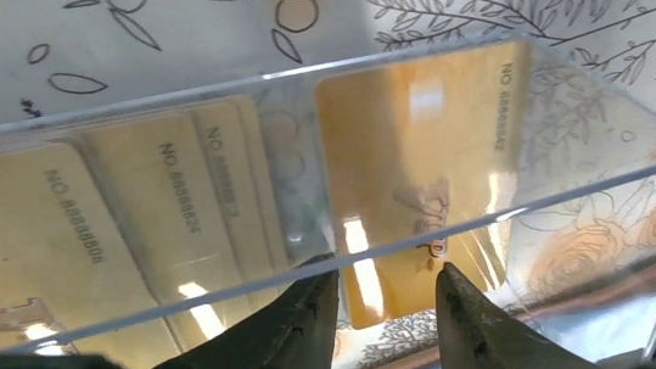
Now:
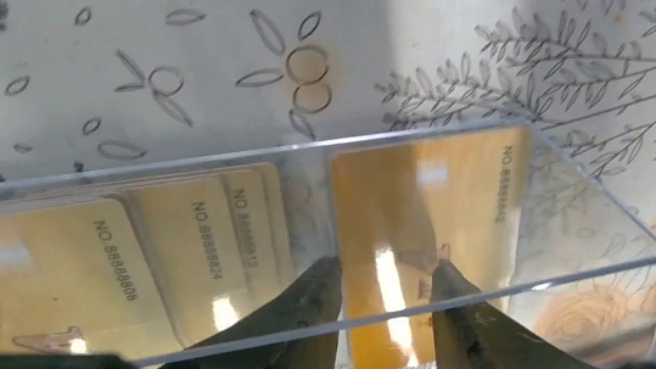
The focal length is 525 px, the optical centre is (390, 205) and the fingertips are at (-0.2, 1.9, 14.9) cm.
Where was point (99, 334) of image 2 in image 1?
[64, 304]
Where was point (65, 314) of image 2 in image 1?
[21, 284]
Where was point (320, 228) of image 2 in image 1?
[310, 168]
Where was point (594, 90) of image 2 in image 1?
[599, 1]
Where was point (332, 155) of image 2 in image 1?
[319, 81]
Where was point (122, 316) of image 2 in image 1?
[89, 280]
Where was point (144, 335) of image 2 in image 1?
[116, 299]
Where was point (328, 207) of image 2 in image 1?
[316, 143]
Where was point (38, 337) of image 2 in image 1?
out of view
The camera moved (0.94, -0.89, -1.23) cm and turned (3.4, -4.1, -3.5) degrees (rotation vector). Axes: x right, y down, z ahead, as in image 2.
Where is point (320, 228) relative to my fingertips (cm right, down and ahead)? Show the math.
Same point in image 1: (310, 168)
Lens distortion: small
With the camera's turn undone = (310, 168) rotated by (-3.4, 4.1, 3.5) degrees = (350, 196)
Shift in y = 196 − 228 = -32 px
Pixels from centre = 196 − 205 = -9 px
Depth = (focal length × move down − pixels from centre × move ahead) ÷ shift = (525 × (-0.89) − (-9) × (-1.23)) ÷ (-32) = (-467.25 − 11.07) ÷ (-32) = -478.32 ÷ (-32) = 14.9 cm
Right of the camera = (x − centre x) × depth ÷ focal length = (320 − 390) × 14.9 ÷ 525 = -2.0 cm
Down from the camera = (y − centre y) × depth ÷ focal length = (228 − 205) × 14.9 ÷ 525 = 0.7 cm
Offset = (right, down, depth) − fingertips = (-2.0, 0.7, 14.9) − (-0.2, 1.9, 14.9) = (-1.8, -1.2, 0.0) cm
If I closed now, would that point be between the fingertips? maybe
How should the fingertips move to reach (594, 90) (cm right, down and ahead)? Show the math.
Same point in image 1: (599, 1)
Lens distortion: small
With the camera's turn undone = (599, 1) rotated by (-3.4, 4.1, 3.5) degrees = (650, 44)
Shift in x = 650 − 594 = 56 px
Pixels from centre = 650 − 390 = 260 px
Depth = (focal length × move right − pixels from centre × move ahead) ÷ shift = (525 × 0.94 − 260 × (-1.23)) ÷ 56 = (493.5 − (-319.8)) ÷ 56 = 813.3 ÷ 56 = 14.5 cm
Right of the camera = (x − centre x) × depth ÷ focal length = (594 − 390) × 14.5 ÷ 525 = 5.6 cm
Down from the camera = (y − centre y) × depth ÷ focal length = (90 − 205) × 14.5 ÷ 525 = -3.2 cm
Offset = (right, down, depth) − fingertips = (5.6, -3.2, 14.5) − (-0.2, 1.9, 14.9) = (5.8, -5.1, -0.4) cm
If I closed now, would that point be between the fingertips? no
